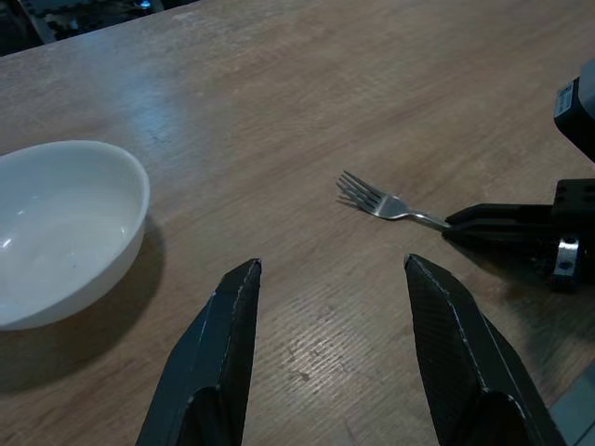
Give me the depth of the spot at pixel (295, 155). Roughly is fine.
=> The camera is 34 cm from the spot at pixel (295, 155).
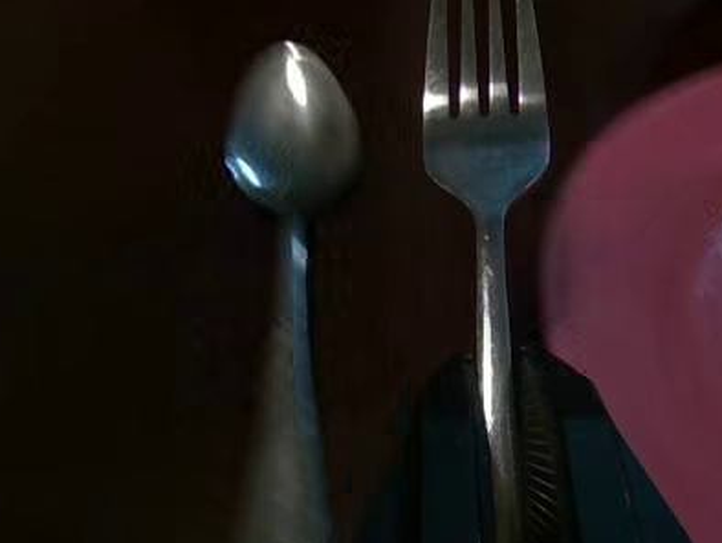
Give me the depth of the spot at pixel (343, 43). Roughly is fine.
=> The camera is 27 cm from the spot at pixel (343, 43).
